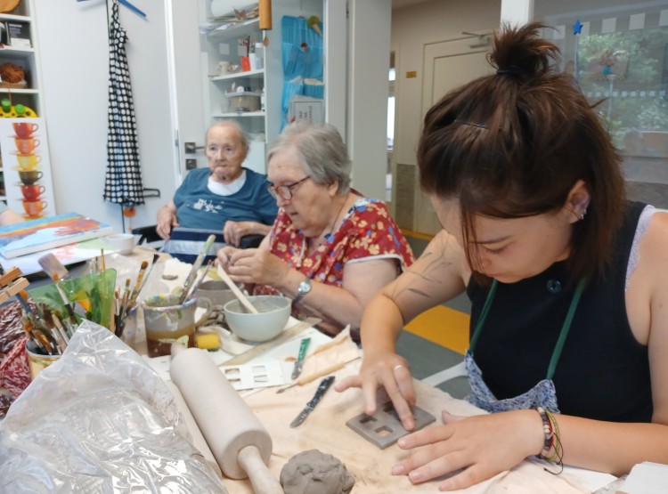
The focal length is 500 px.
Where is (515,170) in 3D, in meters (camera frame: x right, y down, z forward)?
(0.26, -0.11, 0.72)

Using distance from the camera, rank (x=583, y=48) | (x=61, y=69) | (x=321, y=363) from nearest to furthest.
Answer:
(x=321, y=363) < (x=583, y=48) < (x=61, y=69)

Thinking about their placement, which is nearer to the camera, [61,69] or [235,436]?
[235,436]

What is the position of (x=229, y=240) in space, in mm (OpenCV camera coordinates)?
(-485, -29, 2328)

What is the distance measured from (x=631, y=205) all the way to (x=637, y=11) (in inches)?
69.0

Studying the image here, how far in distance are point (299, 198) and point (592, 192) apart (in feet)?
3.19

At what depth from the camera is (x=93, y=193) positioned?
3.68 metres

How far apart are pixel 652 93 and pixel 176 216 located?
238 centimetres

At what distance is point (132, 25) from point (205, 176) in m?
1.58

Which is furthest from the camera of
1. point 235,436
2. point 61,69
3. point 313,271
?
point 61,69

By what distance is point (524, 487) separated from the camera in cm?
69

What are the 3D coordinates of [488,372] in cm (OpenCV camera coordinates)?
(32, 26, 104)

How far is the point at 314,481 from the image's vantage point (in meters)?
0.65

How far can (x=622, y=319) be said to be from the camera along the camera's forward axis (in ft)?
2.76

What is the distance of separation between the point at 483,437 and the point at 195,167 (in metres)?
3.00

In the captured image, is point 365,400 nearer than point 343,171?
Yes

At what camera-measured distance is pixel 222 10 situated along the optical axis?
10.8ft

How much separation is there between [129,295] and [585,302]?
2.83 feet

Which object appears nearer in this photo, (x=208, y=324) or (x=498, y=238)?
(x=498, y=238)

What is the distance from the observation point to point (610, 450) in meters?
0.72

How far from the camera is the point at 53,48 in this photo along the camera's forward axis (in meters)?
3.32

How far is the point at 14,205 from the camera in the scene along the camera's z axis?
3285 millimetres

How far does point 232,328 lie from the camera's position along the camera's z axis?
1135mm
